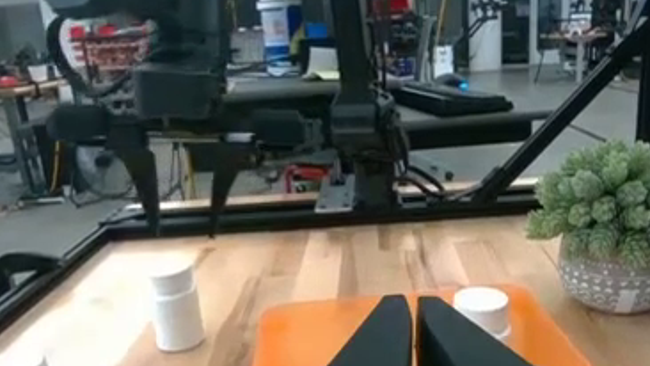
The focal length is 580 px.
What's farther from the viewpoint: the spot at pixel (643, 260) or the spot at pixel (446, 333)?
The spot at pixel (643, 260)

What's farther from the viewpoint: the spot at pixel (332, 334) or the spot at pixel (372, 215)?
The spot at pixel (372, 215)

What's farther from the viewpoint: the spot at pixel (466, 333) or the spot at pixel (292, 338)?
The spot at pixel (292, 338)

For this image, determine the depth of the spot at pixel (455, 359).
0.075 metres

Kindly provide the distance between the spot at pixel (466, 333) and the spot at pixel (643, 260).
0.373 metres

